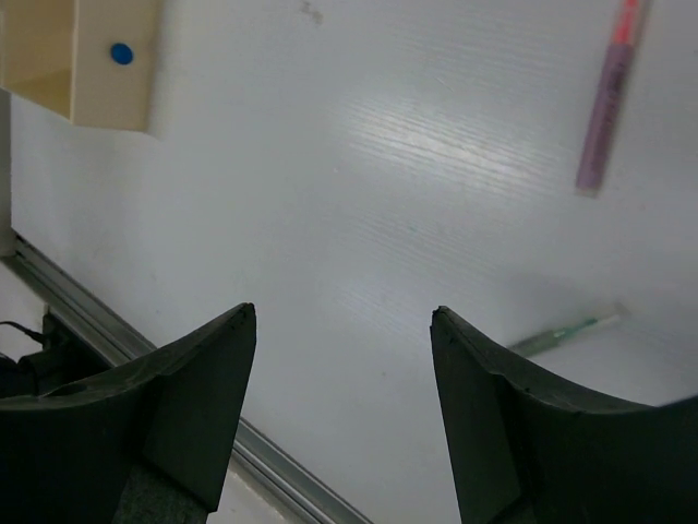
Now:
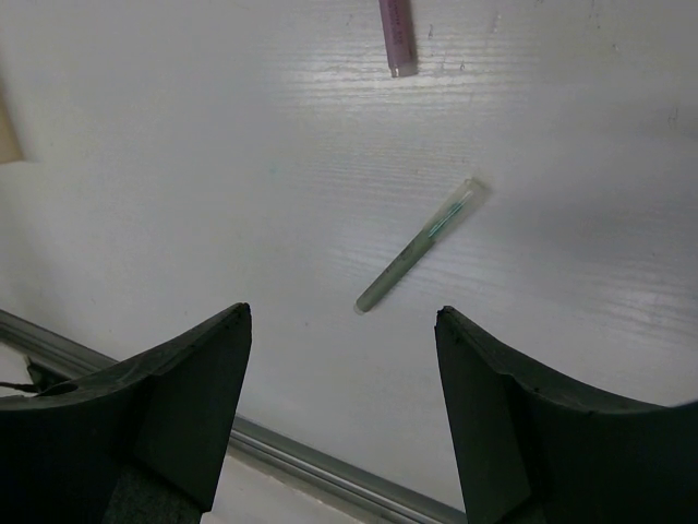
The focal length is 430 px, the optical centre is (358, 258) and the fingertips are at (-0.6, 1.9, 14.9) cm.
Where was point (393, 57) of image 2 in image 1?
[582, 179]
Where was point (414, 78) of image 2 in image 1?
[591, 200]
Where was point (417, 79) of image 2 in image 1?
[593, 202]
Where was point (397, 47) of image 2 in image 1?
[590, 173]
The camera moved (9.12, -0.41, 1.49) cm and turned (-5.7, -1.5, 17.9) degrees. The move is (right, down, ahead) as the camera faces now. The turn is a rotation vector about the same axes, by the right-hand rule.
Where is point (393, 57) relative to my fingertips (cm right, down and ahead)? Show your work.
In image 1: (582, 179)
Lens distortion: small
With the camera's turn undone = (582, 179) rotated by (5.7, 1.5, -17.9) degrees = (560, 62)
Parallax in x = 560 - 393 = 167 px
Pixels from centre = 560 - 358 = 202 px
Depth = (focal length * move right - pixels from centre * move ahead) / parallax = (430 * 9.12 - 202 * 1.49) / 167 = (3921.6 - 300.98) / 167 = 3620.62 / 167 = 21.7 cm
Right of the camera ~ 1.8 cm
Down from the camera ~ -10.3 cm
From the fingertips = (right, down, depth) - fingertips = (1.8, -10.3, 21.7) - (-0.6, 1.9, 14.9) = (2.4, -12.2, 6.8) cm
Would the fingertips close on that exact spot? no
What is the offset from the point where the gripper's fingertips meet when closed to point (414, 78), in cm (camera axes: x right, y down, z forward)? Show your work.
In image 1: (591, 200)
Lens distortion: small
With the camera's turn undone = (591, 200) rotated by (5.7, 1.5, -17.9) degrees = (575, 81)
Parallax in x = 575 - 414 = 161 px
Pixels from centre = 575 - 358 = 217 px
Depth = (focal length * move right - pixels from centre * move ahead) / parallax = (430 * 9.12 - 217 * 1.49) / 161 = (3921.6 - 323.33) / 161 = 3598.27 / 161 = 22.3 cm
Right of the camera = (x - centre x) * depth / focal length = (414 - 358) * 22.3 / 430 = 2.9 cm
Down from the camera = (y - centre y) * depth / focal length = (78 - 258) * 22.3 / 430 = -9.3 cm
From the fingertips = (right, down, depth) - fingertips = (2.9, -9.3, 22.3) - (-0.6, 1.9, 14.9) = (3.5, -11.2, 7.4) cm
Would the fingertips close on that exact spot? no
